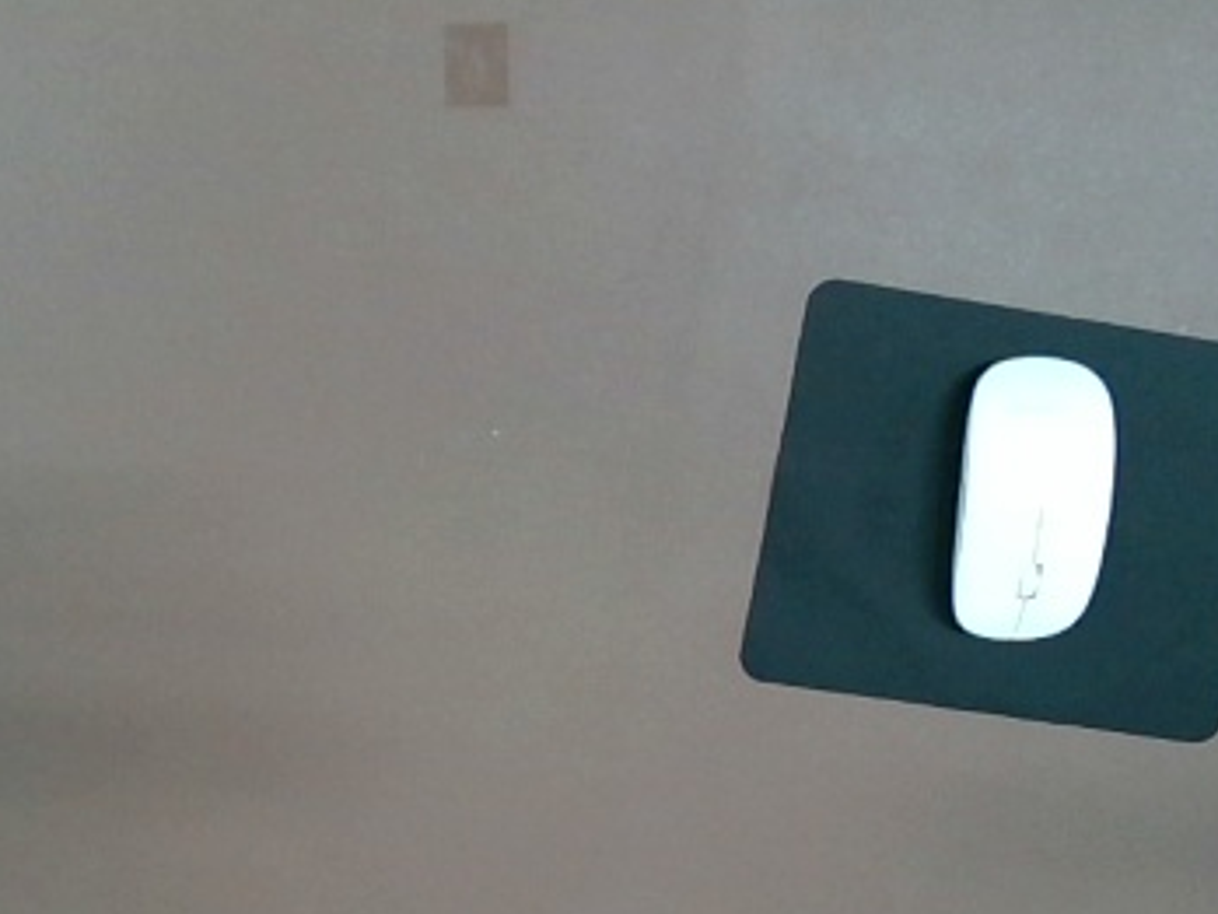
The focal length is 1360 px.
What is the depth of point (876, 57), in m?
0.512
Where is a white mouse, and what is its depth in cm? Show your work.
Pixel: (1044, 425)
Opposite edges: (1023, 638), (1046, 359)
Span in pixels = √((1046 − 1023)² + (638 − 359)²) = 280 px
Physical span ≈ 11.0 cm
Depth = focal length × physical span / span in pixels = 1360 × 11.0 / 280 = 53.4 cm
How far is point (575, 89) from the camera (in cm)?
51.1
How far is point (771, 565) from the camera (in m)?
0.551
